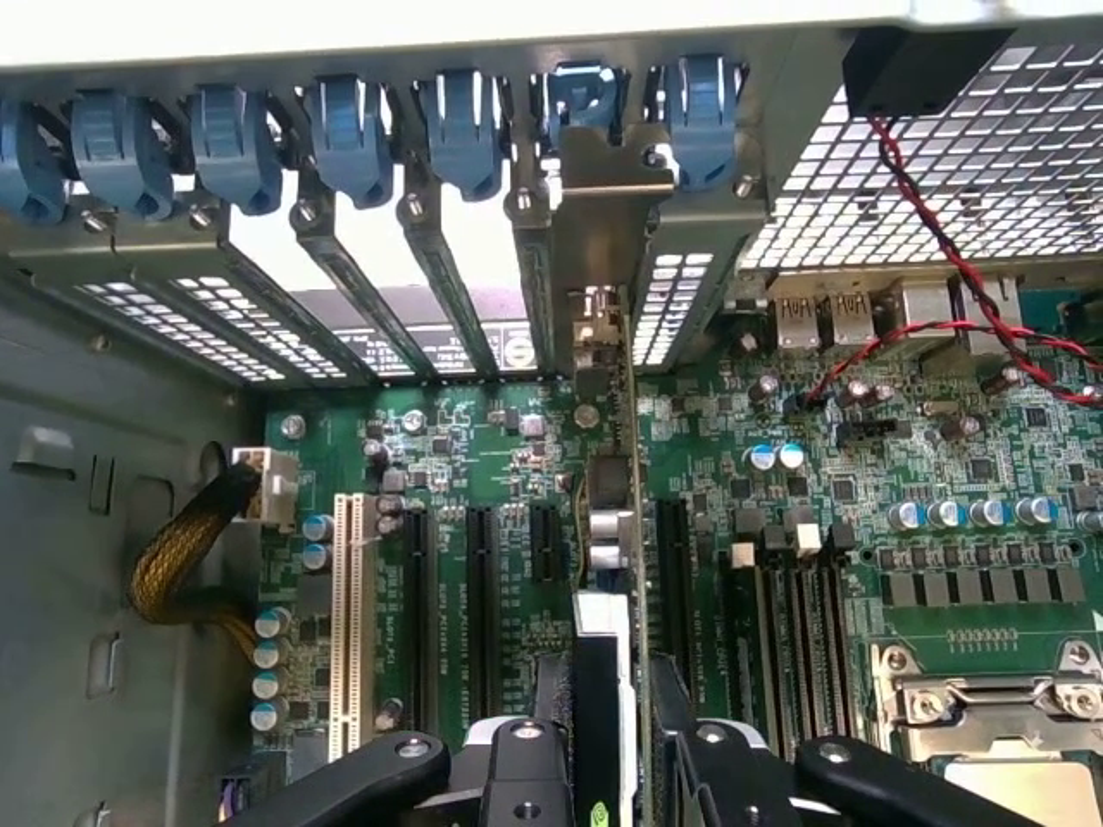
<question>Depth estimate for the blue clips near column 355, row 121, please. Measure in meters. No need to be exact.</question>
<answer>approx. 0.11 meters</answer>
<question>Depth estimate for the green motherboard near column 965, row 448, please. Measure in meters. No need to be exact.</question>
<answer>approx. 0.22 meters</answer>
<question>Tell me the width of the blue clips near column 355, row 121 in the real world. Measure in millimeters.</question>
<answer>approx. 12 millimeters</answer>
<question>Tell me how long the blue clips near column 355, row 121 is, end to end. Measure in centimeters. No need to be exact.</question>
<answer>approx. 2 centimeters</answer>
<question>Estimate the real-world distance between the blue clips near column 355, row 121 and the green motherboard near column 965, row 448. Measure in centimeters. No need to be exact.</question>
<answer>approx. 21 centimeters</answer>
